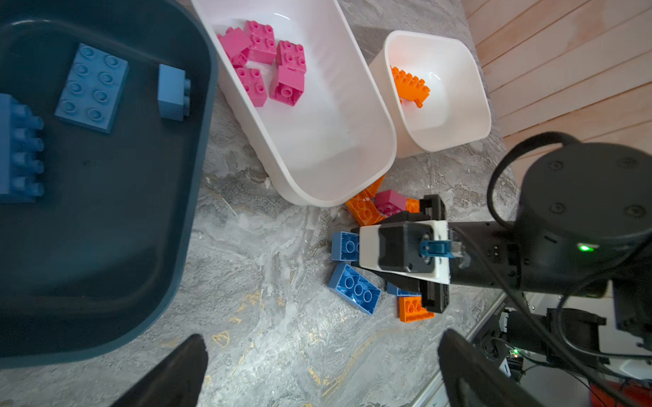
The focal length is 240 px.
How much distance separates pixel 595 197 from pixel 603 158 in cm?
2.3

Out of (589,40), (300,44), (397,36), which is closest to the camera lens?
(300,44)

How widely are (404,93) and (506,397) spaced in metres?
0.396

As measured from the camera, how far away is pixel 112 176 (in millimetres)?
198

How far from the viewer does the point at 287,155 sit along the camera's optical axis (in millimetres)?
288

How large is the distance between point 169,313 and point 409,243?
0.211 meters

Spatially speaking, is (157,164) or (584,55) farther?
(584,55)

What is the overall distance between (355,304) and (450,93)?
424 mm

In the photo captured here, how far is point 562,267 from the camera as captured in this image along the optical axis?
157 millimetres

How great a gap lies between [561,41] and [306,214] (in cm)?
67.8

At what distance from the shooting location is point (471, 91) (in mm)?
452

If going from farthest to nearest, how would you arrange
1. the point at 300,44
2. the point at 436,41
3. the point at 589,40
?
the point at 589,40 > the point at 436,41 > the point at 300,44

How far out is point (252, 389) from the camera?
0.231 m

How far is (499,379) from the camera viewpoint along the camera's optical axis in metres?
0.067

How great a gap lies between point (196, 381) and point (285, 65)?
29.0 centimetres

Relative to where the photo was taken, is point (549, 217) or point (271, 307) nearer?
point (549, 217)

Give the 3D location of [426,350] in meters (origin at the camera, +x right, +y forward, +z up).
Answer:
(0.152, 0.359, -0.209)

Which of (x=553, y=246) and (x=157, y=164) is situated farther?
(x=157, y=164)

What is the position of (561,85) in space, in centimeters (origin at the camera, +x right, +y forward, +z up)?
(52.9, 55.3, 24.9)

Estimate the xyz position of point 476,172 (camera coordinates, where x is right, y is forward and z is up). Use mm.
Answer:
(320, 515, 61)

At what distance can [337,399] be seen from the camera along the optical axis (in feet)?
0.902

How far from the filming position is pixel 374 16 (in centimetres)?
41.9

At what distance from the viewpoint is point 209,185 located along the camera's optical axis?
24.0 centimetres
